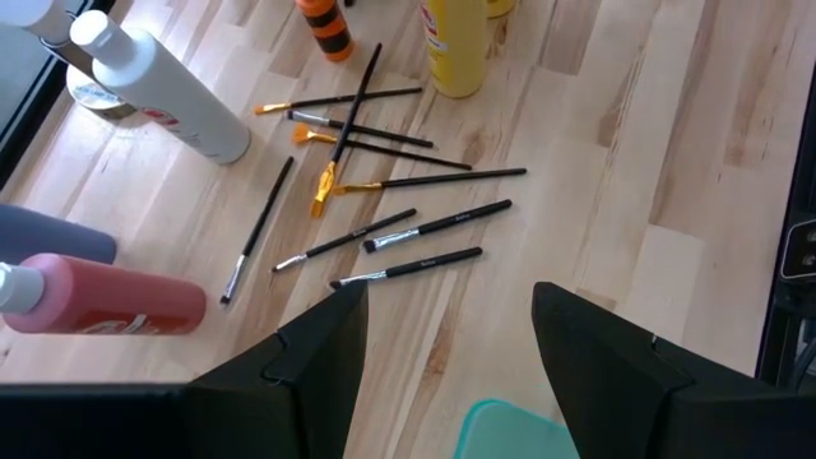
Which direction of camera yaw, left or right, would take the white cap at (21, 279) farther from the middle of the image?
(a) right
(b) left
(a)
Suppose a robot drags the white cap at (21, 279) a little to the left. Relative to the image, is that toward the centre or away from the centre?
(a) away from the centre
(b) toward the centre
(a)
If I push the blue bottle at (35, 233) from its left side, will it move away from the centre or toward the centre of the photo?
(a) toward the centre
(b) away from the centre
(a)
